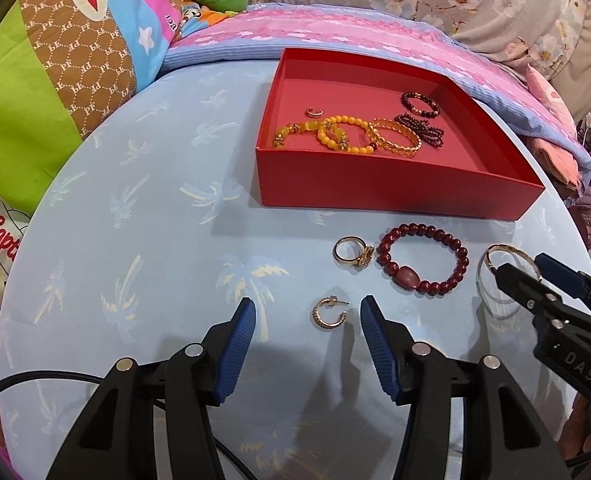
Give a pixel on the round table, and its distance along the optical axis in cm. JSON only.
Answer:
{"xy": [144, 224], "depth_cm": 15.8}

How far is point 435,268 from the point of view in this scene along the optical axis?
14.8cm

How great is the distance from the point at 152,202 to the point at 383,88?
0.322m

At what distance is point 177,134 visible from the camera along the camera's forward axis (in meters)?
0.220

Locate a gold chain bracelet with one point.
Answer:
(396, 139)

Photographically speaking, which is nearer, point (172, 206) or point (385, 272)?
point (385, 272)

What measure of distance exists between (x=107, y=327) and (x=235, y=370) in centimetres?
10.1

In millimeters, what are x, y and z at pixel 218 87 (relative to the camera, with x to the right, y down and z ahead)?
(-108, -209, 287)

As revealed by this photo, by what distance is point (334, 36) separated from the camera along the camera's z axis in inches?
15.17

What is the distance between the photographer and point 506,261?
150 millimetres

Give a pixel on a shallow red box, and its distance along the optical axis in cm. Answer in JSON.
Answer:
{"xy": [387, 192], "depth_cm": 15.1}

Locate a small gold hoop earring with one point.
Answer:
(329, 312)

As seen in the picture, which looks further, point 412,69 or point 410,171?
point 412,69

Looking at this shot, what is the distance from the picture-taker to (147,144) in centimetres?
21.2

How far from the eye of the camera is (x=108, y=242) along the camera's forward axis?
148mm

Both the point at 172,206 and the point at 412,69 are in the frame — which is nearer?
the point at 172,206

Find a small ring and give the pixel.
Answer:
[314,112]

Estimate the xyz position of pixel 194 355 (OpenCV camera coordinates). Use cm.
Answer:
(-3.4, 3.8, 7.2)

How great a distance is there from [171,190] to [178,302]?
9.3 centimetres

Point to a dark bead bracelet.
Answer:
(420, 104)

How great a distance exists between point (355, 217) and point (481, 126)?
0.212m

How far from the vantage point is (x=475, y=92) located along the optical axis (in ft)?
1.092

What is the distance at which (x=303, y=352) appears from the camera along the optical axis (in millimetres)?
119
